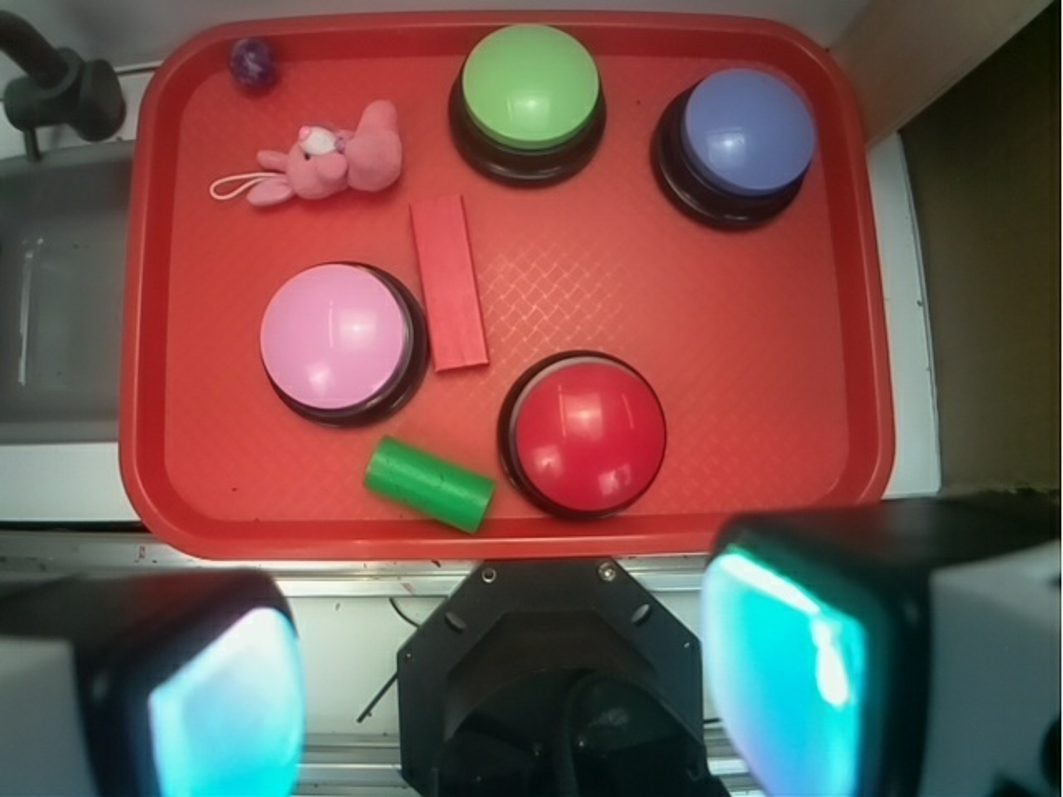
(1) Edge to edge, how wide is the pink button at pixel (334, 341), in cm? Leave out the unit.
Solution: 7.2
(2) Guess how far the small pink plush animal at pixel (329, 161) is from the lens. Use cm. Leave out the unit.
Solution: 26.8
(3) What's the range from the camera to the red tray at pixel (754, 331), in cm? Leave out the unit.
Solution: 30.1
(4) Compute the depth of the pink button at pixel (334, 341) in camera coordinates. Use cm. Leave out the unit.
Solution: 26.2
